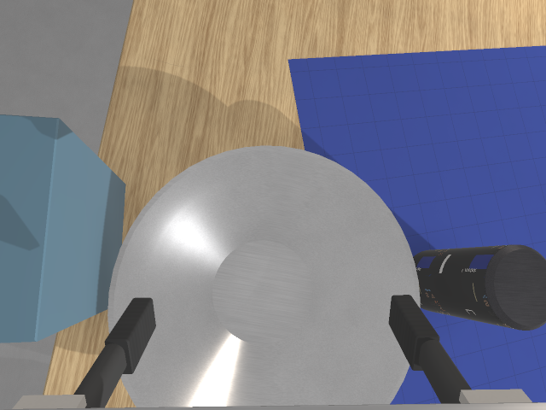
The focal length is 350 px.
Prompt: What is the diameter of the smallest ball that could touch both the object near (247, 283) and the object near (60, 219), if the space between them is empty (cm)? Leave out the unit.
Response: 0.9

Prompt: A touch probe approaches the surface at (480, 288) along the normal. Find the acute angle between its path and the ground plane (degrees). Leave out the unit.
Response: 0

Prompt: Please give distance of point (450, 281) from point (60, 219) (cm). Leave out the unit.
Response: 30.3

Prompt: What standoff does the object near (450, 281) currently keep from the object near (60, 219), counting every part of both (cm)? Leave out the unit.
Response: 29.2

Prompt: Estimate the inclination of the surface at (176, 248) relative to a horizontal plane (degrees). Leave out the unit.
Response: 42

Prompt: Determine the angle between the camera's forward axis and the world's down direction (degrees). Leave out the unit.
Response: 14

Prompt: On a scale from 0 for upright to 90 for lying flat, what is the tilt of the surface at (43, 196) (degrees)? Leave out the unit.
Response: 90

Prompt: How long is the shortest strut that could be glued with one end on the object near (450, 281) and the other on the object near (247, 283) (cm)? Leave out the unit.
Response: 2.8

